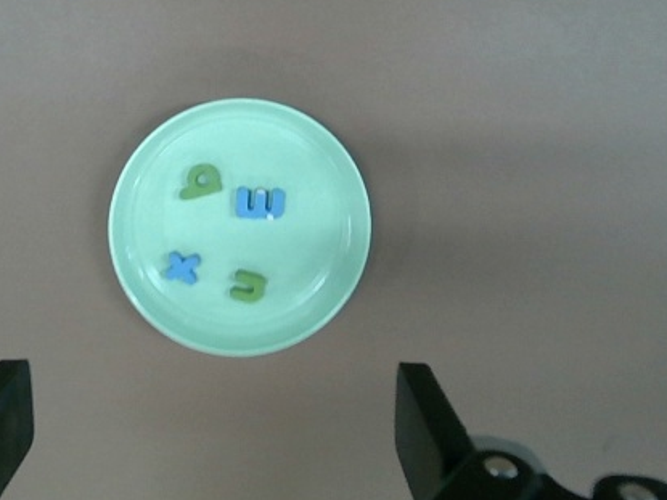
The distance from the fingertips to the green plate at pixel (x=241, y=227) is 33.1 cm.
